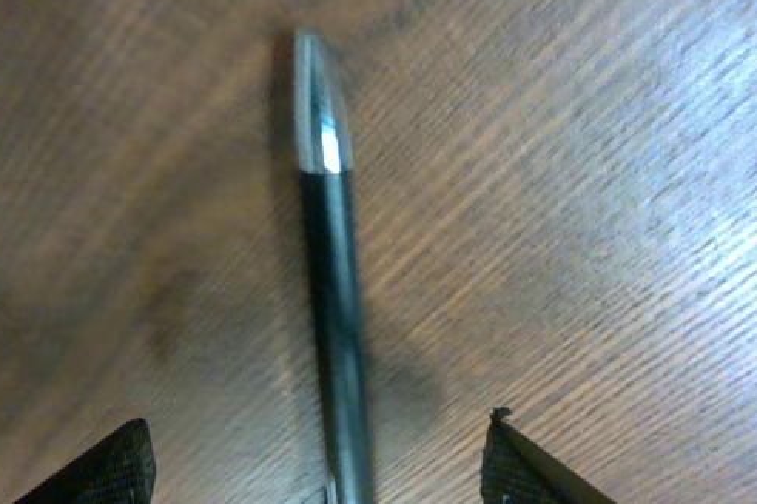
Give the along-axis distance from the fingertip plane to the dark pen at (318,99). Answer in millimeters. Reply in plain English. Approximately 14 mm.
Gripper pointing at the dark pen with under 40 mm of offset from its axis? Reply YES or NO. NO
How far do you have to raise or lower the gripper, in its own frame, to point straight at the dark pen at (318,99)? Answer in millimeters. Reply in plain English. Move 61 mm up.
